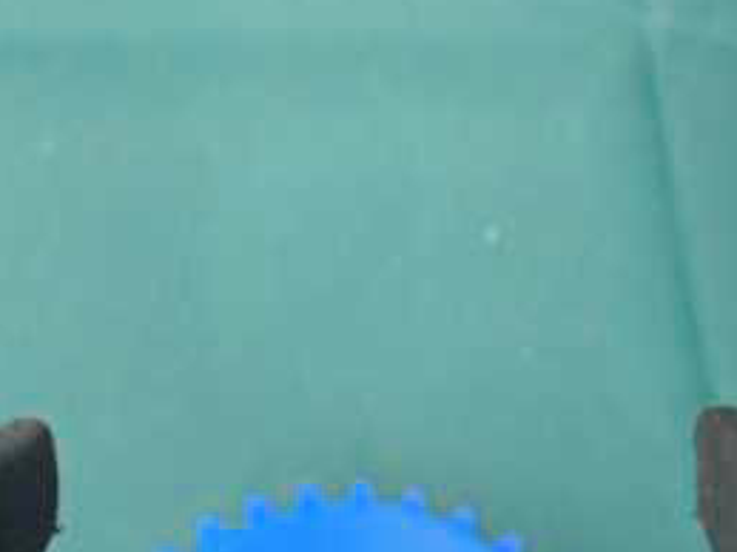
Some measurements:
* **the surface at (115, 479) camera distance:** 34.4 cm
* **true distance the surface at (561, 263) to the surface at (342, 135):** 5.3 cm
* **the surface at (431, 189) depth:** 38.1 cm
* **estimated 3D distance, the surface at (462, 448) to the surface at (169, 274):** 6.8 cm
* **viewer distance to the surface at (374, 209):** 37.8 cm
